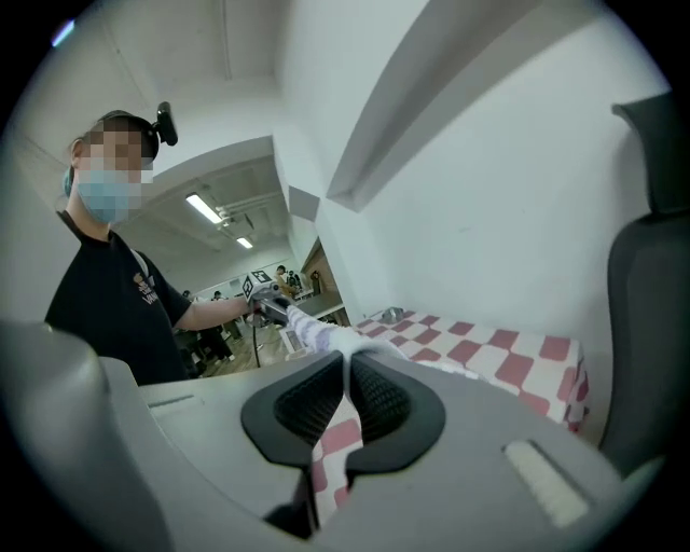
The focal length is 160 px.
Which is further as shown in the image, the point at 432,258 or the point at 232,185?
the point at 232,185

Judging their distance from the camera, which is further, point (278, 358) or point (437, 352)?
point (278, 358)

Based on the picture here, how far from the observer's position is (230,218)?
301.0 centimetres

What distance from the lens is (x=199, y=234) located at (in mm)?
3600

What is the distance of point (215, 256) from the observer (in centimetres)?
417.2

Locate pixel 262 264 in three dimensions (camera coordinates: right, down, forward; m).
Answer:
(-2.492, -0.205, 4.522)

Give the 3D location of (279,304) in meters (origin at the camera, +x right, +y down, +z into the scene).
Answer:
(-0.193, 0.096, 0.446)

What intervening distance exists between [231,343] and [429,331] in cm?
564.6

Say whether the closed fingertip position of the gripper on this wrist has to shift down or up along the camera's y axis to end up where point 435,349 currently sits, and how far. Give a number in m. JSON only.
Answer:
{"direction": "down", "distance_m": 0.171}

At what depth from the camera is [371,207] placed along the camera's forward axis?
81.2 centimetres

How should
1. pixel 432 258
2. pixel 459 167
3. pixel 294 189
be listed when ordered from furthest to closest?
pixel 294 189 > pixel 432 258 > pixel 459 167

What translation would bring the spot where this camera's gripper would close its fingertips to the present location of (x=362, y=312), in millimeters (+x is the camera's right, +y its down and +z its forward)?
(104, 185, 827)

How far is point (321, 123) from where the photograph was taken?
23.86 inches

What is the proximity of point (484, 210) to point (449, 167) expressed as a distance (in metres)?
0.161

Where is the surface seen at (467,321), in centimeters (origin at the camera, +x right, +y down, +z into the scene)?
(43.0, 17.9, 48.7)

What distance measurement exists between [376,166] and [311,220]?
2.517 ft

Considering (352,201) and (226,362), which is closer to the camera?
(352,201)

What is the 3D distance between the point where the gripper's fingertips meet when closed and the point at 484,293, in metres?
0.528

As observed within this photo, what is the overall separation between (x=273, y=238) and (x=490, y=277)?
5.102 metres

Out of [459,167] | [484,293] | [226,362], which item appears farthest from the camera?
[226,362]

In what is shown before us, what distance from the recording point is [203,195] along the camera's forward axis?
89.33 inches

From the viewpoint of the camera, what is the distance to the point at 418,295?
27.92 inches

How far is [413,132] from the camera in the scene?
1.365 feet

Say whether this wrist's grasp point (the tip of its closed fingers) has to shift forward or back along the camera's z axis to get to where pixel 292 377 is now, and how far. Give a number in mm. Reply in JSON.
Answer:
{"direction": "back", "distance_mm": 37}

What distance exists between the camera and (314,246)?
2072mm

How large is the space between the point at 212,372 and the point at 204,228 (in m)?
3.556

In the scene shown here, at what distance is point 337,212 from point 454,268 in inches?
27.39
